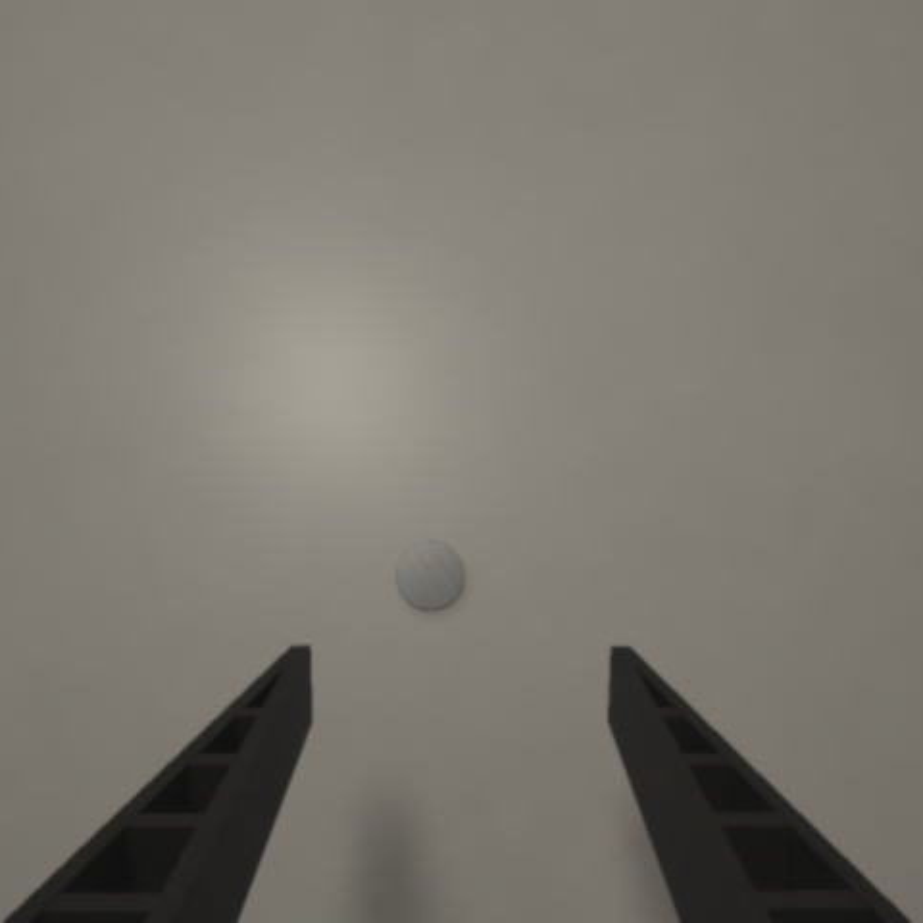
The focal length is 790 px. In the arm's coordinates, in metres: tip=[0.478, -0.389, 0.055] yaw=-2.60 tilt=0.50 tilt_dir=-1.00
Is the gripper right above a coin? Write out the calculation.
Coin: pixel (429, 575)
Where the gripper would land: (463, 695)
Gap right in the picture ≈ -0.009 m
Gap up in the picture ≈ 0.032 m
Picture right, in the arm's axes = (cos(yaw), sin(yaw)) = (cos(-2.60), sin(-2.60)) = (-0.857, -0.516)
Picture up, in the arm's axes = (-sin(yaw), cos(yaw)) = (0.516, -0.857)
Move = gap right × picture right + gap up × picture up = -0.009 × (-0.857, -0.516) + 0.032 × (0.516, -0.857) = (0.024, -0.023) m
Goal = tip + move = (0.478, -0.389) + (0.024, -0.023) = (0.502, -0.412) m
Distance to move = √(0.024² + (-0.023)²) = 0.033 m
Lined up (within 0.02 m)? 0.033 ≥ 0.02, so no
